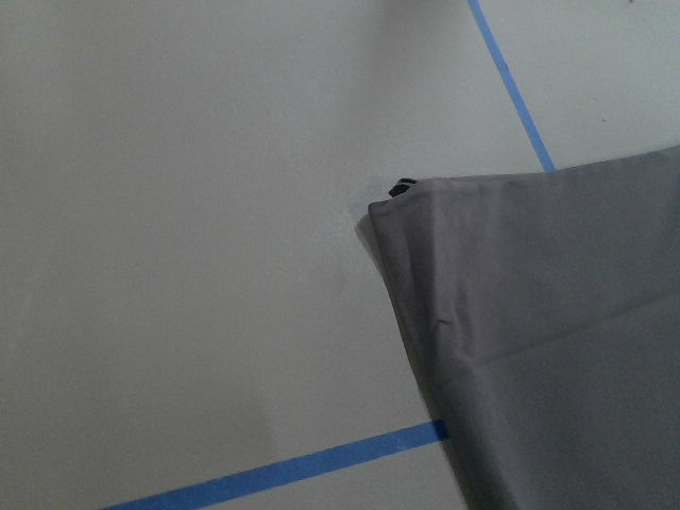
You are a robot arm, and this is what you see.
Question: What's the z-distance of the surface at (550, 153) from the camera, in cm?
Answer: 35.9

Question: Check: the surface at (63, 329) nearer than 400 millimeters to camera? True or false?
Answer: true

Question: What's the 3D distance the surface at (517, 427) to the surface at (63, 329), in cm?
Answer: 23.5

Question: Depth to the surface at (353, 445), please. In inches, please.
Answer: 9.5

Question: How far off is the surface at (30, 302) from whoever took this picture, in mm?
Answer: 233

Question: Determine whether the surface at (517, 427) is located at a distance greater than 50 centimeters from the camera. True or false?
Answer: false

